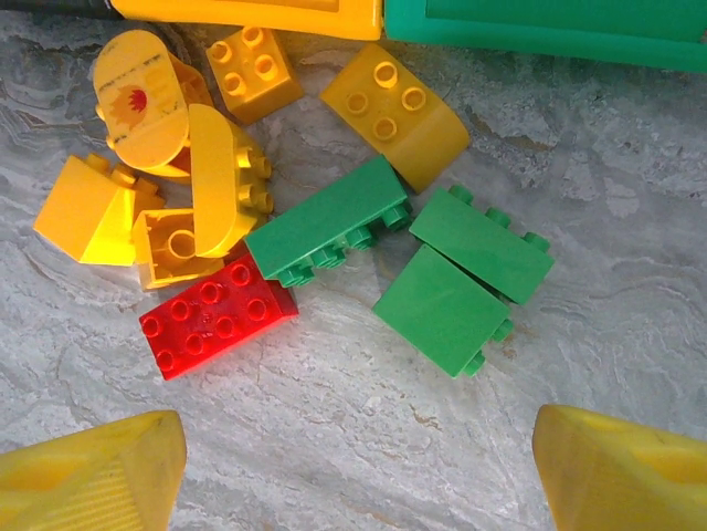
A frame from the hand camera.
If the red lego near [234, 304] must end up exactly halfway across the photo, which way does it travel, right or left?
right
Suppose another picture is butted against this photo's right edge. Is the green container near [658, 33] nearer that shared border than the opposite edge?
yes
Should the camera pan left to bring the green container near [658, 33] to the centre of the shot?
no
